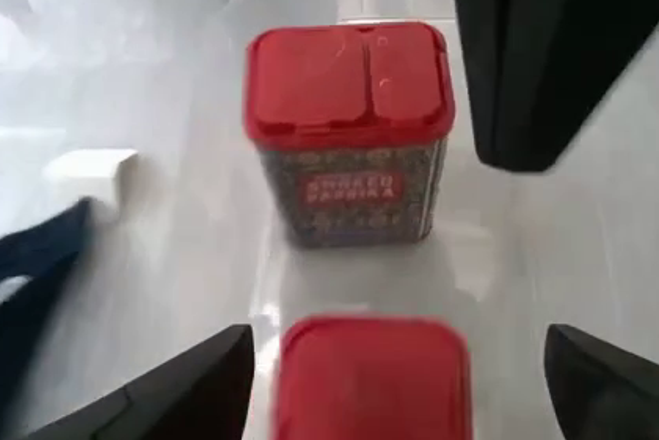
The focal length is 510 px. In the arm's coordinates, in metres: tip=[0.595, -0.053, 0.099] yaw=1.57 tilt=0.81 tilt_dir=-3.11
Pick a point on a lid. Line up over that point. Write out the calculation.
Lid: at (349, 85)
Where the gripper would land: (403, 364)
Error right in the image ≈ -0.013 m
Error up in the image ≈ 0.085 m
Image right, in the arm's axes = (cos(yaw), sin(yaw)) = (cos(1.57), sin(1.57)) = (0.001, 1.000)
Image up, in the arm's axes = (-sin(yaw), cos(yaw)) = (-1.000, 0.001)
Move = error right × image right + error up × image up = -0.013 × (0.001, 1.000) + 0.085 × (-1.000, 0.001) = (-0.085, -0.013) m
Target = tip + move = (0.595, -0.053) + (-0.085, -0.013) = (0.510, -0.066) m
Distance to move = √((-0.085)² + (-0.013)²) = 0.086 m
Lined up already (within 0.02 m)? 0.086 ≥ 0.02, so no
